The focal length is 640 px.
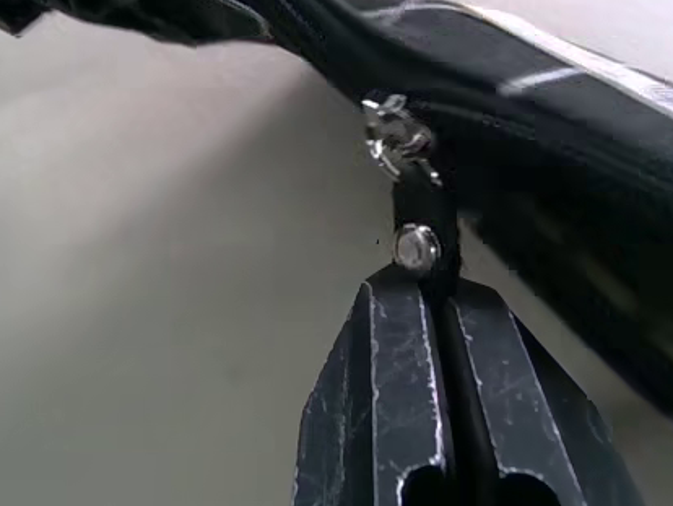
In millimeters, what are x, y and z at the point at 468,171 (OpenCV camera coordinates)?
(19, -12, 89)

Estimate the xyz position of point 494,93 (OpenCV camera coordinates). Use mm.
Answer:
(21, -21, 84)

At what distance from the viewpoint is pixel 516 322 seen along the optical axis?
78 millimetres

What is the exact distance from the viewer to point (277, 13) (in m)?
0.116

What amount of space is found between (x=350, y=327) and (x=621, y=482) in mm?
33

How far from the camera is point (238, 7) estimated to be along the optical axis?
12.3 centimetres

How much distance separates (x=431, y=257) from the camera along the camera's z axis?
0.085m

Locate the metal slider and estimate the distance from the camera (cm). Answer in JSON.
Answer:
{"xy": [395, 137], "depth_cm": 9.2}

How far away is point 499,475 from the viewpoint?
2.31 inches

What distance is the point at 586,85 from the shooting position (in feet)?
0.278

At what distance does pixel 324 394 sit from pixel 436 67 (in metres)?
0.049

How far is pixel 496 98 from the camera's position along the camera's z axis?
0.084 m

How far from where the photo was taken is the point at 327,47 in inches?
3.95

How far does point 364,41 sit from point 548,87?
2.9 cm

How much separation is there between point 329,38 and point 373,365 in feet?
0.183

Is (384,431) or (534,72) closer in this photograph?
(384,431)
